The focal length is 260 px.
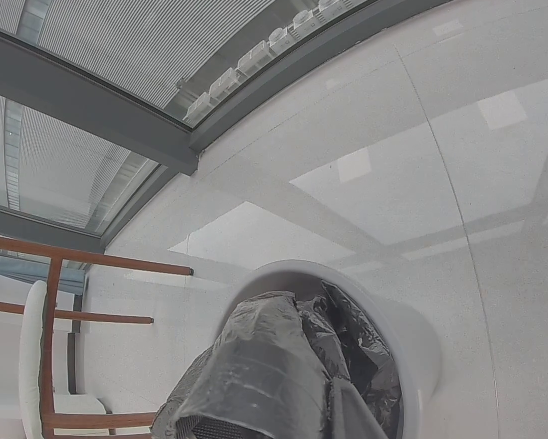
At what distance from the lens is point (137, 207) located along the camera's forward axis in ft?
4.408

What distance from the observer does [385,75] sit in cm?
50.7

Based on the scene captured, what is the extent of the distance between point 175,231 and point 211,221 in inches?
9.68

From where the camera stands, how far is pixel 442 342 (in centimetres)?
28.7

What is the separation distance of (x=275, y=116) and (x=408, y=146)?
431mm

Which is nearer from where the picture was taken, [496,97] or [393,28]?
[496,97]

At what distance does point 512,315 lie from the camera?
23.2 centimetres

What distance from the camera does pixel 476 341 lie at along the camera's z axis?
0.255 m

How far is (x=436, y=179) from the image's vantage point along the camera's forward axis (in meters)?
0.367

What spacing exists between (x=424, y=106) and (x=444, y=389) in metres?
0.482

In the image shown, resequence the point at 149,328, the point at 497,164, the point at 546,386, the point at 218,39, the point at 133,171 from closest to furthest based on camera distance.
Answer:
the point at 546,386 < the point at 497,164 < the point at 218,39 < the point at 149,328 < the point at 133,171

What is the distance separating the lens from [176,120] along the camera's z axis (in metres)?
0.955

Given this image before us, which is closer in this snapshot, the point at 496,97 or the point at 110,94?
the point at 496,97

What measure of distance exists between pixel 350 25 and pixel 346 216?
0.508m

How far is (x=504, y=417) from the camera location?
186 millimetres

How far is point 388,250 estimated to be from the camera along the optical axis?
15.42 inches

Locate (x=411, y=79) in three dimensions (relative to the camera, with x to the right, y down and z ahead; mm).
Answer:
(268, -298, 457)

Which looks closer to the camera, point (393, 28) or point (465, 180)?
point (465, 180)

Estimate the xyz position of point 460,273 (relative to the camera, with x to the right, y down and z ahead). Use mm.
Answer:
(262, 72, 300)

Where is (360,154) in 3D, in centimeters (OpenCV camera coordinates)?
(16.7, -13.1, 49.0)

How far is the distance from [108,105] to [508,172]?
1064 mm

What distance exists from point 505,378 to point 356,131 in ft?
1.674

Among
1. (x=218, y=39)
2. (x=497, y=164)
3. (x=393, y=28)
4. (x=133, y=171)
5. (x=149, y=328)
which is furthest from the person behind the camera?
(x=133, y=171)
